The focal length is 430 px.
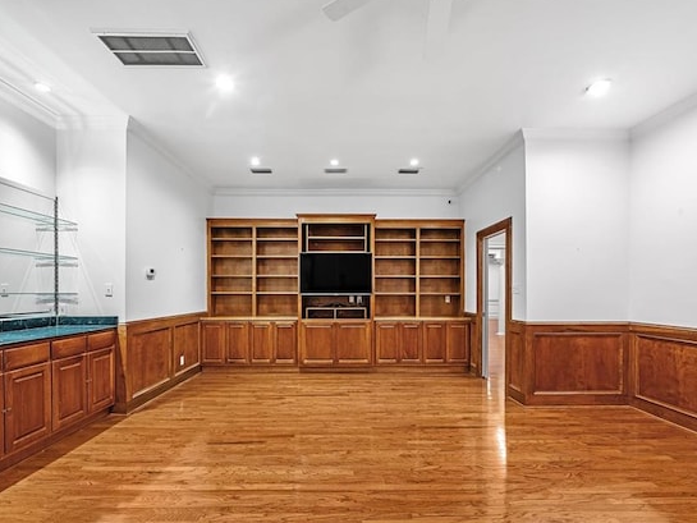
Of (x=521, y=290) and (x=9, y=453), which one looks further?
(x=521, y=290)

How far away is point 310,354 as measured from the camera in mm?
6887

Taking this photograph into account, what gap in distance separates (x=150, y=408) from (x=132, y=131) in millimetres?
2973

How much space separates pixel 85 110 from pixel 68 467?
3.25 meters

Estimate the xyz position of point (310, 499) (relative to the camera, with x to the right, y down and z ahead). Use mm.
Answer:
(-239, 1472, 2672)

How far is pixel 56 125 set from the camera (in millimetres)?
4455

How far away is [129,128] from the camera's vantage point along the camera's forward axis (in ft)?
14.7

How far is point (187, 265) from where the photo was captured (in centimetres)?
629

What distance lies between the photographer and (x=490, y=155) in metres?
5.69

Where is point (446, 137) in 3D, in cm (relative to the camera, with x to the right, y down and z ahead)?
(112, -141, 498)

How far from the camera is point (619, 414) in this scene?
14.6ft

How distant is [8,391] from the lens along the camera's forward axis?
300 centimetres

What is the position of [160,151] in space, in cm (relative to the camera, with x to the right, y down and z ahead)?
(-231, -135, 528)

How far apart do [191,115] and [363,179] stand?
123 inches

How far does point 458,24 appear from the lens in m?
2.84

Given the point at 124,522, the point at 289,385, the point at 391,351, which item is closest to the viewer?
the point at 124,522

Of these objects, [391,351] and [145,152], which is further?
[391,351]

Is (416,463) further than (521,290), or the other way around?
(521,290)

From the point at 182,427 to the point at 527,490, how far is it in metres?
2.96

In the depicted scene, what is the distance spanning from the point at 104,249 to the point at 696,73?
5.57 m

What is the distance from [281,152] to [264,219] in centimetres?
212

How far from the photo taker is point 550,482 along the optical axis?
2917mm

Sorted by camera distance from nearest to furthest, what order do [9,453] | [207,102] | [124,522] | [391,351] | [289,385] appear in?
[124,522]
[9,453]
[207,102]
[289,385]
[391,351]
